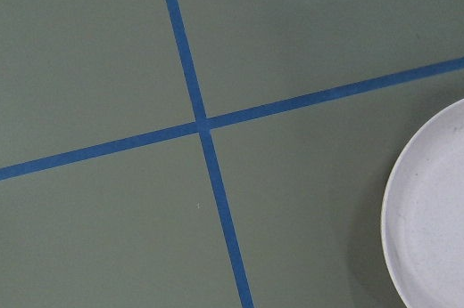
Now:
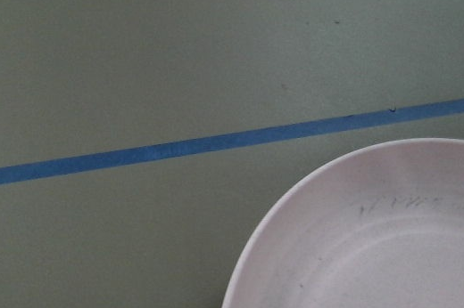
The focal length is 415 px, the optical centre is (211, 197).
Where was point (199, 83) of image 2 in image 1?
[361, 37]
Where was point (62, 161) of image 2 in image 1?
[281, 102]
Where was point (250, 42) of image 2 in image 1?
out of view
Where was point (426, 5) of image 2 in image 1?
out of view
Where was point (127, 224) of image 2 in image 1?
[324, 141]
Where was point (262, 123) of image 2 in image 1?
[403, 67]
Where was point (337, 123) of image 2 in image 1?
[452, 64]
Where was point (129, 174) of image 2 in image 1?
[322, 108]
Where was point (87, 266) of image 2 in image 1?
[305, 166]
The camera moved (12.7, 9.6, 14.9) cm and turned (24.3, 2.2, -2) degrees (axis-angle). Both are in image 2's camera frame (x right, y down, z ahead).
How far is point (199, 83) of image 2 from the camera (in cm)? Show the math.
Same point in image 1: (361, 37)
Lens distortion: small
With the camera's turn undone = (361, 37) rotated by (-24.3, -2.2, 2) degrees = (336, 226)
Parallax in y = 226 - 83 = 143 px
Pixels from centre = 226 - 197 = 29 px
Depth = (focal length * move down - pixels from centre * move ahead) / parallax = (415 * 9.6 - 29 * 14.9) / 143 = (3984 - 432.1) / 143 = 3551.9 / 143 = 24.8 cm
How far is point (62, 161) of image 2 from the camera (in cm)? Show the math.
Same point in image 1: (281, 102)
Lens distortion: small
With the camera's turn undone = (281, 102) rotated by (-24.3, -2.2, 2) degrees = (264, 283)
Parallax in x = 264 - 62 = 202 px
Pixels from centre = 264 - 211 = 53 px
Depth = (focal length * move right - pixels from centre * move ahead) / parallax = (415 * 12.7 - 53 * 14.9) / 202 = (5270.5 - 789.7) / 202 = 4480.8 / 202 = 22.2 cm
